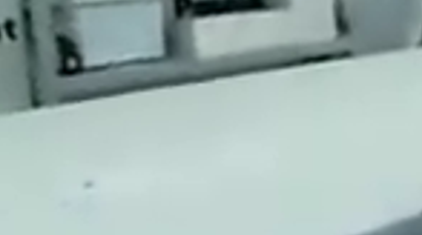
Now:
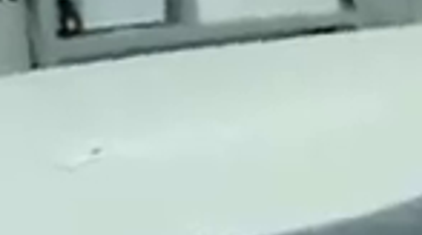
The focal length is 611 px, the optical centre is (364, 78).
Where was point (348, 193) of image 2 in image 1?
[322, 221]
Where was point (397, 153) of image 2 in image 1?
[374, 180]
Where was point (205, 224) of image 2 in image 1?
out of view
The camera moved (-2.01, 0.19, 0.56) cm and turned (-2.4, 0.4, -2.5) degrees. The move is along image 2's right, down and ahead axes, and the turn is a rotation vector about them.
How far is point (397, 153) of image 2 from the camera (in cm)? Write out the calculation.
In image 1: (374, 180)
Lens distortion: small
With the camera's turn undone = (374, 180) rotated by (2.4, -0.4, 2.5) degrees = (366, 154)
Disparity in x = 366 − 397 = -31 px
Pixels from centre = 366 − 364 = 2 px
Depth = (focal length × move right − pixels from centre × move ahead) / disparity = (611 × (-2.01) − 2 × 0.56) / (-31) = (-1228.11 − 1.12) / (-31) = -1229.23 / (-31) = 39.7 cm
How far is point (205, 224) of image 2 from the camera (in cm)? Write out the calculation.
In image 1: out of view, so can't triangulate
Depth by eye ≈ 28.4 cm
